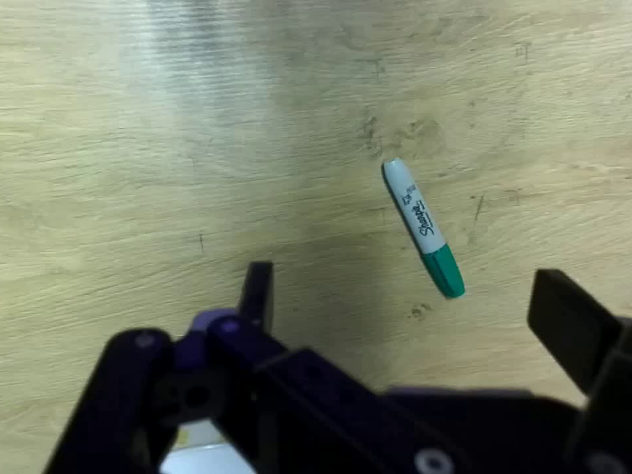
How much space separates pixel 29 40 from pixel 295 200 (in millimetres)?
219

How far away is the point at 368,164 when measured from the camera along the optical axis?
39.6cm

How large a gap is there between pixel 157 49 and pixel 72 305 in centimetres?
20.9

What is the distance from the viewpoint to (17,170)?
34.6 centimetres

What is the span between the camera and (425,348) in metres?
0.451

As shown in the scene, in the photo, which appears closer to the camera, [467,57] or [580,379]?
[580,379]

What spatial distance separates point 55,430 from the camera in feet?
1.314

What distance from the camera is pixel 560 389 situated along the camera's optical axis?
1.628ft

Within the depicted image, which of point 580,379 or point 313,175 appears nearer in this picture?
point 580,379

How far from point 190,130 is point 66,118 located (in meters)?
0.088

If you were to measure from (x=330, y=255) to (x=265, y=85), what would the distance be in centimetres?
14.7

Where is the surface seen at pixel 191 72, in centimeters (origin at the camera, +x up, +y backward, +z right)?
(12.1, -35.3, -9.1)

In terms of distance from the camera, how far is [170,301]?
393 mm

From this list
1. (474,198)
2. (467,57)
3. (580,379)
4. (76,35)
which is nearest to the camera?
(580,379)

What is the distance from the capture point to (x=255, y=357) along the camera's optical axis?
0.106m

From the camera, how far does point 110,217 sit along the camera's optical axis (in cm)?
36.7

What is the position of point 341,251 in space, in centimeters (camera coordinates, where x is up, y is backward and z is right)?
(-1.3, -41.1, 2.1)

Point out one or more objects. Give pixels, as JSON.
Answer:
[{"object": "bowl", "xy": [209, 457]}]
